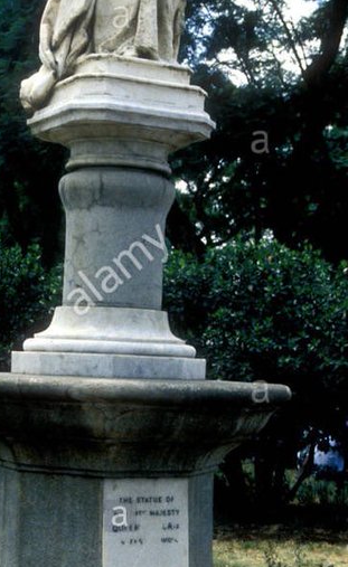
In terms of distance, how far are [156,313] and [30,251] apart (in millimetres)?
10697

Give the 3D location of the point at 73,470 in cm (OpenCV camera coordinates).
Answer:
(-36, 66, 444)

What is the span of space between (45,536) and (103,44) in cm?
189

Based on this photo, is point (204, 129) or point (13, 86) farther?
point (13, 86)

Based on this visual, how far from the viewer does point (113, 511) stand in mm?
4450

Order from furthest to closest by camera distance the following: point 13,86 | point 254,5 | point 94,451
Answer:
point 254,5 > point 13,86 > point 94,451

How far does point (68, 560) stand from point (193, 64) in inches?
620

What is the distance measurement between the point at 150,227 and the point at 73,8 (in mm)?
904

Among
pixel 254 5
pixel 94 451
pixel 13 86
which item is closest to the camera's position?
pixel 94 451

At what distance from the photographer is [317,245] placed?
67.8 ft

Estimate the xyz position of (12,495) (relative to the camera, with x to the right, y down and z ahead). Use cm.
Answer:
(-59, 78, 460)

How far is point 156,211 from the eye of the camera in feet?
16.1

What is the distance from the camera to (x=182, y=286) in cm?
1417

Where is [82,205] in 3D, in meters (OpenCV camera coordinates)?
(-0.35, -0.30, 4.86)

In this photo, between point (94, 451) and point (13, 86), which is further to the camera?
point (13, 86)

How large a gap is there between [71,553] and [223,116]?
610 inches

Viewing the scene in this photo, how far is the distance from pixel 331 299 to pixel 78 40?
29.7ft

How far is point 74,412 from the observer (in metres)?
4.22

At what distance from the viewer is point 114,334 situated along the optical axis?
470cm

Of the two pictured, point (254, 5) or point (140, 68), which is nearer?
point (140, 68)

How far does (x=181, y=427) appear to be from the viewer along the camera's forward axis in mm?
4326

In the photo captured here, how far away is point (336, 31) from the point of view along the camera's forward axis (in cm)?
1991

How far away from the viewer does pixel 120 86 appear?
187 inches
